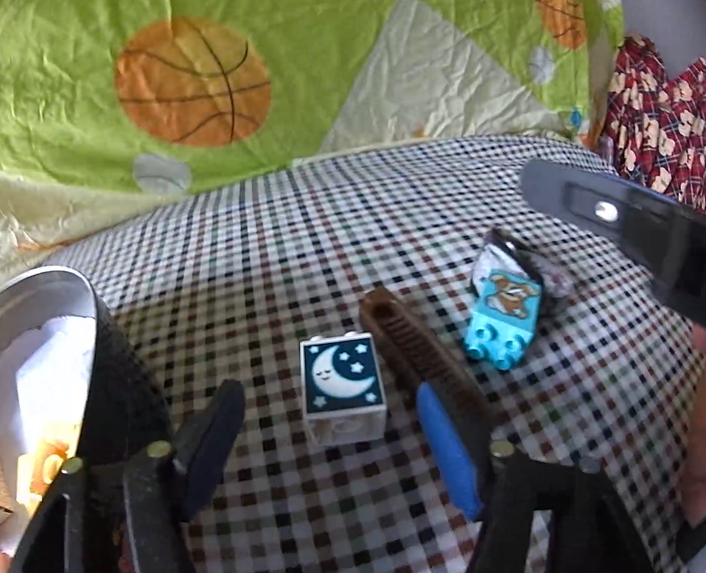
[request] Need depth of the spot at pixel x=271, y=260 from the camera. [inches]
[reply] 9.1 inches
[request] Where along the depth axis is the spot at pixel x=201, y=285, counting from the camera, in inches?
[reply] 8.5 inches
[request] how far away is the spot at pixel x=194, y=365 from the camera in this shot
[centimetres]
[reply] 16.4 centimetres
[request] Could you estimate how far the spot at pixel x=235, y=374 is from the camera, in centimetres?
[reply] 16.0 centimetres
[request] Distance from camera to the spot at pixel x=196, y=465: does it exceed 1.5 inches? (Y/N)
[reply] Y
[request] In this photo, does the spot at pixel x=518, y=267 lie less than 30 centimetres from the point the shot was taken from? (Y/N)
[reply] Y
